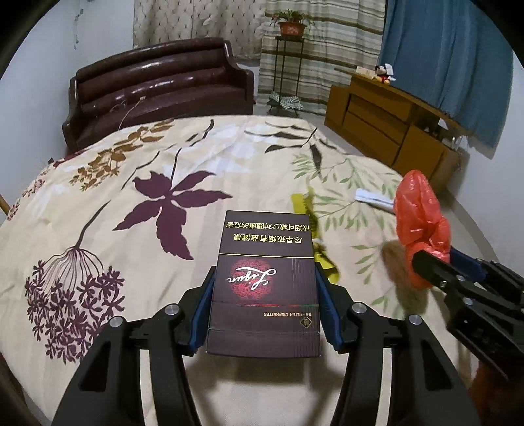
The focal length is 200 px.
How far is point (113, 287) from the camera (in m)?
0.125
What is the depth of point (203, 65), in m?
1.707
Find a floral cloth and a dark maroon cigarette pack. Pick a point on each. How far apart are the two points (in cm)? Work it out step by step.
Floral cloth: pixel (117, 228), depth ≈ 16.5 cm
Dark maroon cigarette pack: pixel (264, 305), depth ≈ 9.2 cm
Difference in the image plane ≈ 15.5 cm
Depth difference = 16.5 - 9.2 = 7.3 cm
Straight-line distance = √(difference in the image plane² + depth difference²) = √(15.5² + 7.3²) = 17.1 cm
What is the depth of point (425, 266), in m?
0.109
